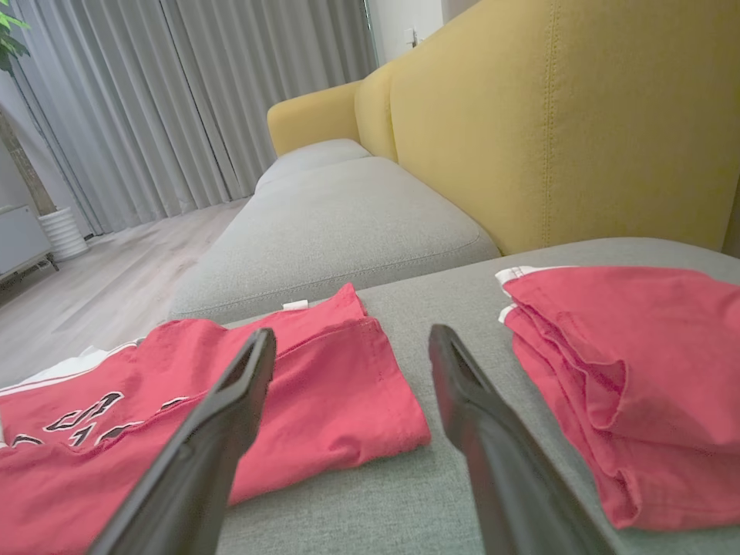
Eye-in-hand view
quick q: the surface at x=110, y=243 under 2 metres from the cam?
no
How long would a straight line from the surface at x=149, y=61 to the surface at x=47, y=163 be?
1.25 metres
distance from camera to the surface at x=421, y=234?
0.61 metres
Can you tell how far the surface at x=363, y=221 is from the camera?
0.68 metres
Depth reading at the surface at x=298, y=152?
2.35 metres
Can you tell how far the surface at x=47, y=163 is from the camera?
3.12 metres
distance from the surface at x=363, y=221 to the surface at x=442, y=299?
0.35 metres
